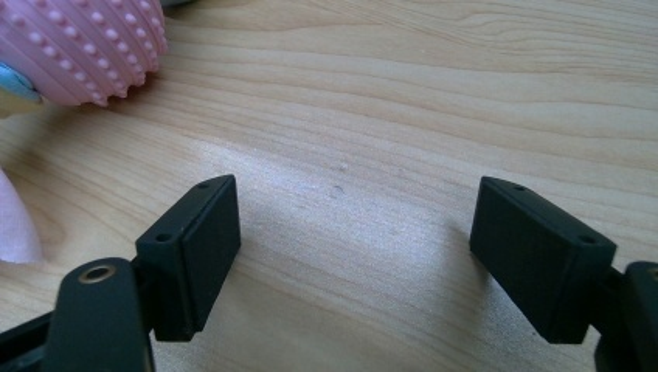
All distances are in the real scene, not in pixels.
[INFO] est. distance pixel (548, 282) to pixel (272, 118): 0.098 m
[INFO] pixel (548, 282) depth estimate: 0.066 m
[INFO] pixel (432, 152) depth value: 0.118 m
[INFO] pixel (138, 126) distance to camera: 0.123 m
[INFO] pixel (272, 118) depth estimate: 0.125 m
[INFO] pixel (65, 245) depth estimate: 0.102 m
